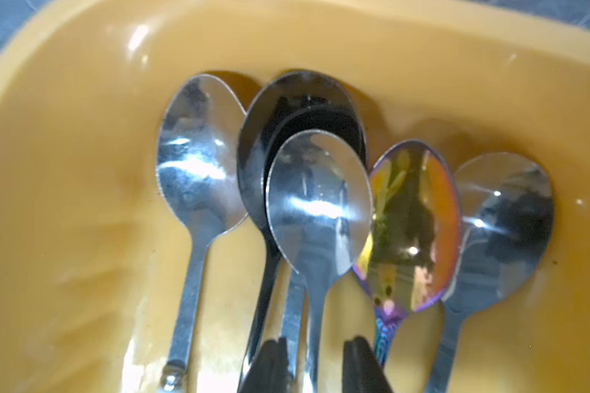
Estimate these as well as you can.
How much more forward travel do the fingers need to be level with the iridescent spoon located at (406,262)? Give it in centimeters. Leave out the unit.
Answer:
2.2
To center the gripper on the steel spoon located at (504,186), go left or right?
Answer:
right
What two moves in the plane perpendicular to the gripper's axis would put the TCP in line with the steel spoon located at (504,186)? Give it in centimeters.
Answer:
5.6 to the right, then 3.0 up
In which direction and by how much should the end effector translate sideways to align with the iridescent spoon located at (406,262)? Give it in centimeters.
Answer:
2.7 to the right
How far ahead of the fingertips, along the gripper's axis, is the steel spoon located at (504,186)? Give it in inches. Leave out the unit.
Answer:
1.2
